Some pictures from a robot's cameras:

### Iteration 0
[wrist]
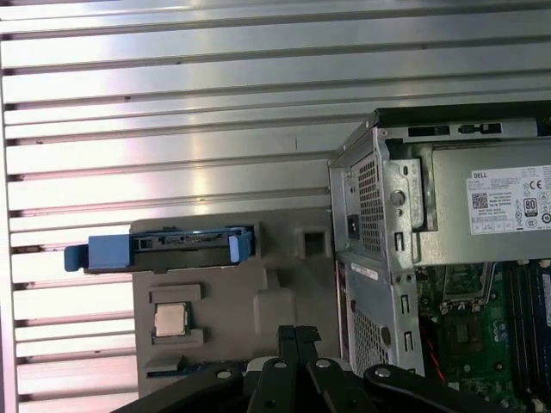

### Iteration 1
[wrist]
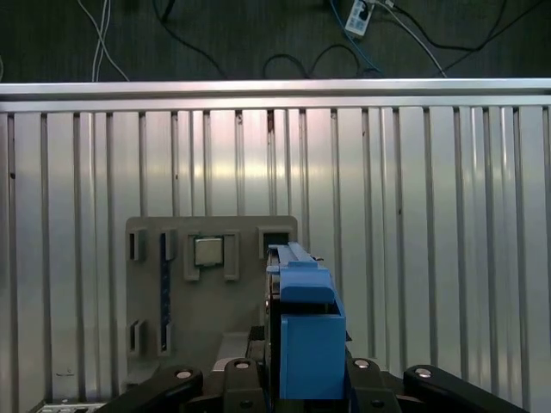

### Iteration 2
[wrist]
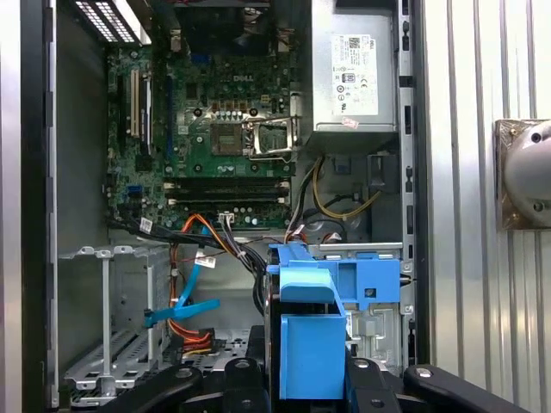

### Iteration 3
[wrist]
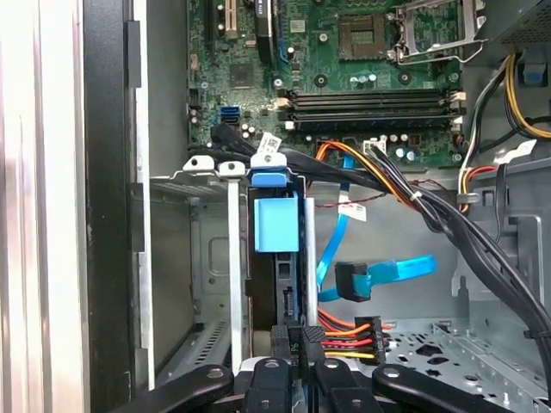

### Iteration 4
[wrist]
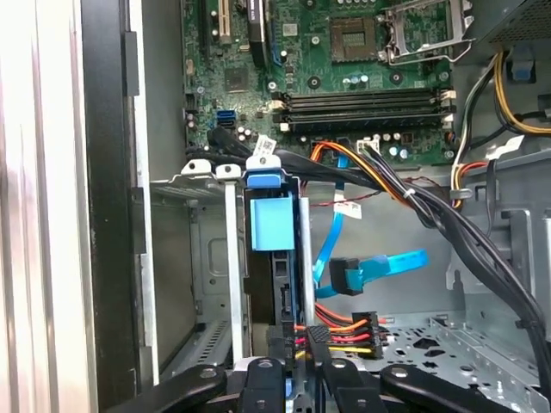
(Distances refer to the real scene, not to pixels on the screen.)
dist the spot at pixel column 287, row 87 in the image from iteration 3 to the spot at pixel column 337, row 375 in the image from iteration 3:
10.2 inches
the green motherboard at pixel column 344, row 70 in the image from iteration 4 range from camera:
12.3 inches
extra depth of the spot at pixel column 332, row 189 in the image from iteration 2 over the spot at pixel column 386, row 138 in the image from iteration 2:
5.0 inches
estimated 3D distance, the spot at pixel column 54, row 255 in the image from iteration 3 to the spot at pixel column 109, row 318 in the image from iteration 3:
9.0 inches
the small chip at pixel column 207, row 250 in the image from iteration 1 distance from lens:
16.0 inches
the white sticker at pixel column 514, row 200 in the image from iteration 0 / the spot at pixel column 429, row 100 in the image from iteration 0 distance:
8.1 inches
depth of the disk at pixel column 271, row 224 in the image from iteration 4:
6.7 inches
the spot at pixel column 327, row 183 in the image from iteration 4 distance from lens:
11.0 inches
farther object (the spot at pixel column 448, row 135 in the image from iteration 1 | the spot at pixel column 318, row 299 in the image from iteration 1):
The spot at pixel column 448, row 135 in the image from iteration 1
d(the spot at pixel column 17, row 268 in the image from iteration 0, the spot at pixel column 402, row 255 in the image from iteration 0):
15.6 inches
